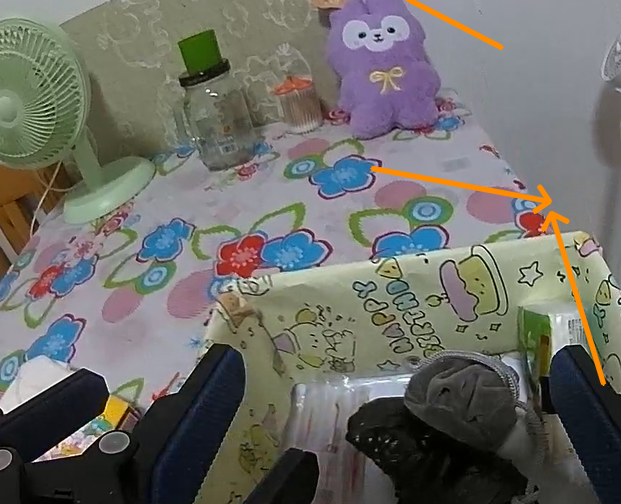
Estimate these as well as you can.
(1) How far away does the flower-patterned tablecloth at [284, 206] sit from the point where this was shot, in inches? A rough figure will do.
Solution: 19 inches
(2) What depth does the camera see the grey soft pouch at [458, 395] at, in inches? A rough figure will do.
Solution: 8 inches
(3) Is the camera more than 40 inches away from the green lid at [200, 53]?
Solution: No
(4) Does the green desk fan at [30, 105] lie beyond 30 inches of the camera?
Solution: No
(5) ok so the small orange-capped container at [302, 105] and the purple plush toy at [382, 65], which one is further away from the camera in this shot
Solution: The small orange-capped container
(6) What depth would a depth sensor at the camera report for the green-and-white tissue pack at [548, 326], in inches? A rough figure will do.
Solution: 7 inches
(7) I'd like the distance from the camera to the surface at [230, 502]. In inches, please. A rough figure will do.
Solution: 7 inches
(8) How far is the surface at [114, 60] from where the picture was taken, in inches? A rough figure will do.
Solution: 26 inches
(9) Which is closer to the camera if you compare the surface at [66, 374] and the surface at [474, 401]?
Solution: The surface at [474, 401]
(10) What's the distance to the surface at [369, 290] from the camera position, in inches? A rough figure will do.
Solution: 9 inches
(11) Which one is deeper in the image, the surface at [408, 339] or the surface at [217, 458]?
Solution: The surface at [408, 339]
